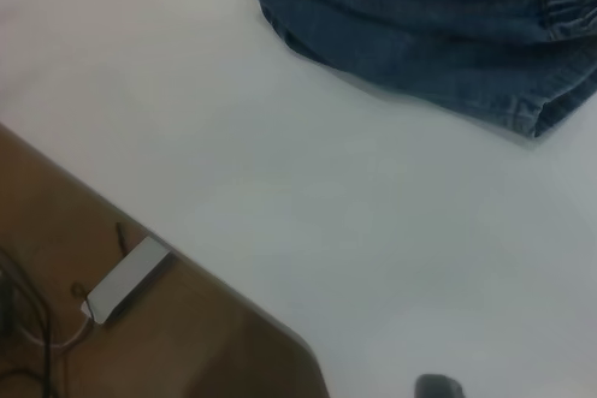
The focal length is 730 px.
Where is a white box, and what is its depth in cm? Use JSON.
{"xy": [128, 280], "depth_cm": 142.0}
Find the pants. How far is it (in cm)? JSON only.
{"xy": [465, 19], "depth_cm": 51.1}
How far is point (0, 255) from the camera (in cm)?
149.6
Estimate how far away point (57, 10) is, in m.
0.603
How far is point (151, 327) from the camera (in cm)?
139.7
